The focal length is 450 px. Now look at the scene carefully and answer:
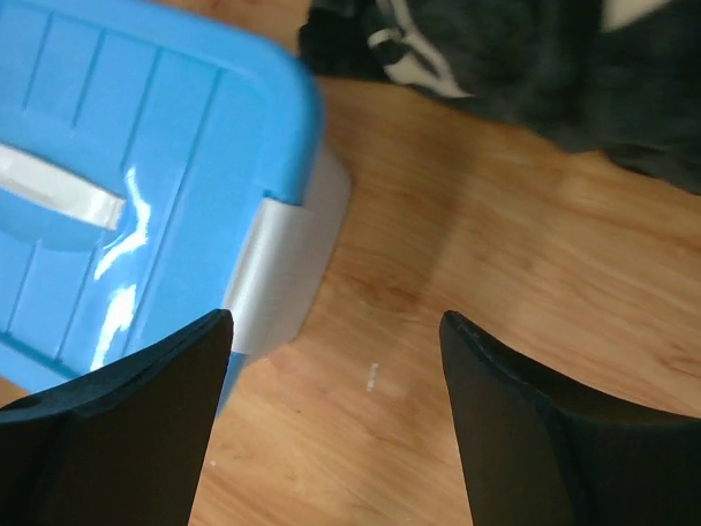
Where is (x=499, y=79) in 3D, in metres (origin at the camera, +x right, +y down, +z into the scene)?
(0.089, -0.109, 0.264)

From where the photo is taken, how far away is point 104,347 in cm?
25.9

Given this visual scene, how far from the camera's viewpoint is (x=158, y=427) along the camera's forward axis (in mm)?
94

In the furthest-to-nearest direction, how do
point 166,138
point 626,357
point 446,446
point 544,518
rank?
point 446,446 → point 626,357 → point 166,138 → point 544,518

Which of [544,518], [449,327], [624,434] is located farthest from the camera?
[449,327]

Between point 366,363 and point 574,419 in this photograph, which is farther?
point 366,363

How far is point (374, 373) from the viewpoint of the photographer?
1.324ft

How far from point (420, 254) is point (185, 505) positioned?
0.310m

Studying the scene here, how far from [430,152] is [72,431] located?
36.7 cm

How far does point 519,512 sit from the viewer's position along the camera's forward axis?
0.263ft

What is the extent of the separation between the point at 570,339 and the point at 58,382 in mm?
363

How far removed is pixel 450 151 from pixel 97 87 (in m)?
0.268

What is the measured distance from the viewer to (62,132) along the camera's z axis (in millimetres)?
271

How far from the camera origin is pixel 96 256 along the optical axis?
263 millimetres

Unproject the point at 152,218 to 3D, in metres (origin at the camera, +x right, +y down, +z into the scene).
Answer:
(-0.112, -0.025, 0.253)

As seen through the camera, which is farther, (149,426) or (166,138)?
(166,138)

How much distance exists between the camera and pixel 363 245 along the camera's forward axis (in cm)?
40.7

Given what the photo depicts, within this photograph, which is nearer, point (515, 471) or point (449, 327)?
point (515, 471)

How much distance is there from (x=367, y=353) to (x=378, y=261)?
0.084m

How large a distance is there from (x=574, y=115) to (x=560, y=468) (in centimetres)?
21.6

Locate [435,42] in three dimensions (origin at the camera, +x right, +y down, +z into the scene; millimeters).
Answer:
(54, -141, 284)

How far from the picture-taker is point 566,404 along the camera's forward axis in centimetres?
7.3

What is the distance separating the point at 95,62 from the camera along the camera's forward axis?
10.36 inches
